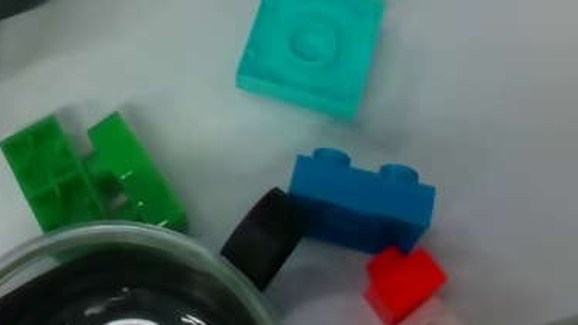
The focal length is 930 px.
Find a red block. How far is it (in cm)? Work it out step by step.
Location: (406, 281)
Endpoints: (371, 303), (429, 255)
Apparent size = √((429 − 371)² + (303 − 255)²) = 75 px
True size ≈ 1.8 cm
Distance = focal length × true size / apparent size = 930 × 1.8 / 75 = 22.3 cm
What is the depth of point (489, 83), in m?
0.248
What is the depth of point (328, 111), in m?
0.244
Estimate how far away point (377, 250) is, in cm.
23.2
